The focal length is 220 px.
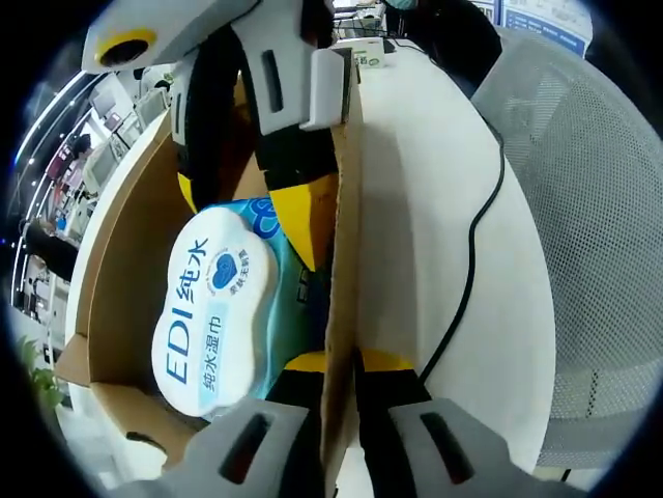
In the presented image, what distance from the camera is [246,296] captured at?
0.257 feet

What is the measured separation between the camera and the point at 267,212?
0.106 metres

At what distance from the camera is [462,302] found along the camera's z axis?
119mm

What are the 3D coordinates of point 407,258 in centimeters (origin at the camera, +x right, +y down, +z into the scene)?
(4.1, 0.4, 13.8)

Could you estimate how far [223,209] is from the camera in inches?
3.88

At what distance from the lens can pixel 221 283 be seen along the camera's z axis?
8.2 centimetres

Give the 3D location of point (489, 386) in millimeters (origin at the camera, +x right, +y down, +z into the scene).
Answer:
(90, 83, 95)

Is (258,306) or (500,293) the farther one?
(500,293)

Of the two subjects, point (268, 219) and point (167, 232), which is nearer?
point (268, 219)

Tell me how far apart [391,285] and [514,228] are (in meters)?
0.111

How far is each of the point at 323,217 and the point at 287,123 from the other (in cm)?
4.0

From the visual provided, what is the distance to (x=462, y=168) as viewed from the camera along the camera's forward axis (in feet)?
0.533

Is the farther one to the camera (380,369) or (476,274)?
(476,274)

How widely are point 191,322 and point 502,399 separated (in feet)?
0.593

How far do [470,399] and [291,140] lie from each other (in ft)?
0.527

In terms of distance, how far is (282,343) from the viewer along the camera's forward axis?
0.267 feet

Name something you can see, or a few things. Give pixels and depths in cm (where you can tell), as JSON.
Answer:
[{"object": "black cable", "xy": [471, 249]}, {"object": "mesh chair", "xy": [591, 208]}, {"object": "wet-wipe pack", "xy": [212, 312], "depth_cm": 7.7}, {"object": "white counter", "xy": [414, 187], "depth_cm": 16.1}, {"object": "shoe box", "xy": [124, 259]}]

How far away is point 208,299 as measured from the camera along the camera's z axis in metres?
0.080
